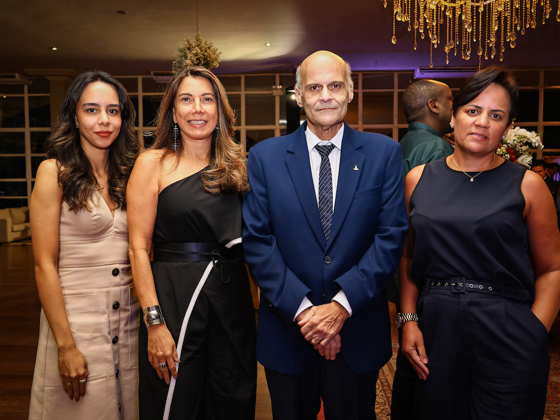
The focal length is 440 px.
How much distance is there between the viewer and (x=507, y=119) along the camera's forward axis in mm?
1636

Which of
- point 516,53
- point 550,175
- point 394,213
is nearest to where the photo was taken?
point 394,213

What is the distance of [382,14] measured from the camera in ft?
26.3

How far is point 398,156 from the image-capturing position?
166 cm

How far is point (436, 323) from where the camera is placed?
1.58 metres

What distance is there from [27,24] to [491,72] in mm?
9279

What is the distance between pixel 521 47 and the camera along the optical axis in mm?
10263

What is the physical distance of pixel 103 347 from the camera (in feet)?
5.84

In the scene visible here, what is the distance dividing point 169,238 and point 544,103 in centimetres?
1398

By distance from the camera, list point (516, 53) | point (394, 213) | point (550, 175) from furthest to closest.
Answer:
point (516, 53)
point (550, 175)
point (394, 213)

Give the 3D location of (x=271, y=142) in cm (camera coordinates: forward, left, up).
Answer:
(171, 3, 26)

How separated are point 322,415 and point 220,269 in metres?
1.60

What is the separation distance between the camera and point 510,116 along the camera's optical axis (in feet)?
5.42

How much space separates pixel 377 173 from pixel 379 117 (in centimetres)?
1217

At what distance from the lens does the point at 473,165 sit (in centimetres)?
165

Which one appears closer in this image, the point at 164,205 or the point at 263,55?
the point at 164,205

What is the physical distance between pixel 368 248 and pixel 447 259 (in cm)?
28

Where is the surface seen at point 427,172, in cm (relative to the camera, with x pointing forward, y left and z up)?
(175, -59, 15)

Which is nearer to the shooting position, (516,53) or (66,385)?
(66,385)

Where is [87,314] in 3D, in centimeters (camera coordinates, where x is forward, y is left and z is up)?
(177, 77, -42)

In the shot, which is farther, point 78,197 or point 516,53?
point 516,53

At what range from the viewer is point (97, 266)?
1791mm

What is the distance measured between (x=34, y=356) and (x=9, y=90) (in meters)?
12.6
